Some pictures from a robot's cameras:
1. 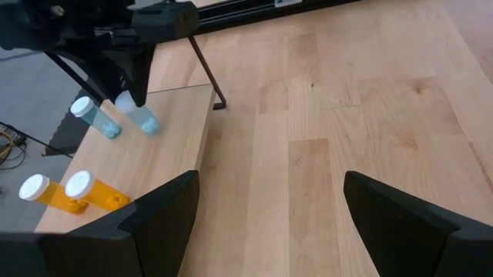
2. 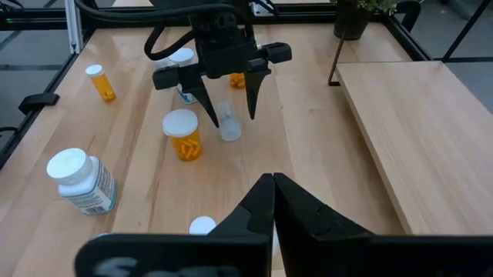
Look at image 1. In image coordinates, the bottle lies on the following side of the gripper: left.
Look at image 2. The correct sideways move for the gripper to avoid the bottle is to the right.
